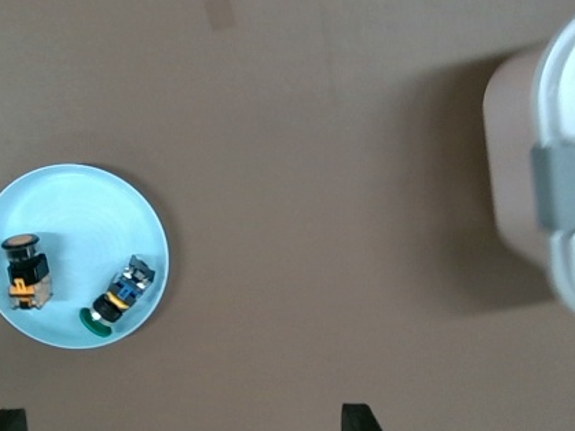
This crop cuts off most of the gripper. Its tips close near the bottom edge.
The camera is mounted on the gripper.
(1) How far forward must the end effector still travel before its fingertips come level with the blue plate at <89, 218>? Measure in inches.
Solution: Approximately 14.2 in.
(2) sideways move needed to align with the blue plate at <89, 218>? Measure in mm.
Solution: I'd say 119 mm to the left.
